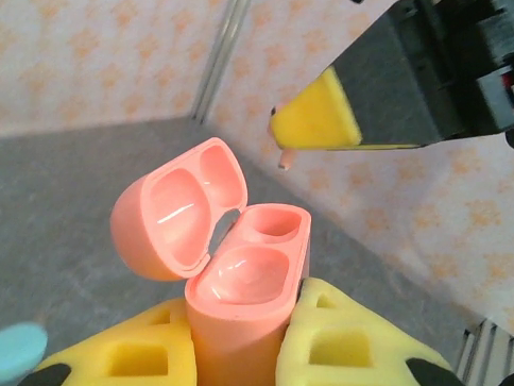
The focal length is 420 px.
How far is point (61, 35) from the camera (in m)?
0.67
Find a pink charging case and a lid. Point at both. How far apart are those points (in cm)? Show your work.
Pink charging case: at (233, 369), depth ~ 7.4 cm
Lid: at (176, 211), depth ~ 9.2 cm
Gap in the image plane ~ 2.9 cm
Depth gap = 9.2 - 7.4 = 1.8 cm
Distance = sqrt(gap in the image plane**2 + depth gap**2) = sqrt(2.9**2 + 1.8**2) = 3.4 cm
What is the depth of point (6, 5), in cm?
58.5
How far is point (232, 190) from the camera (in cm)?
11.8
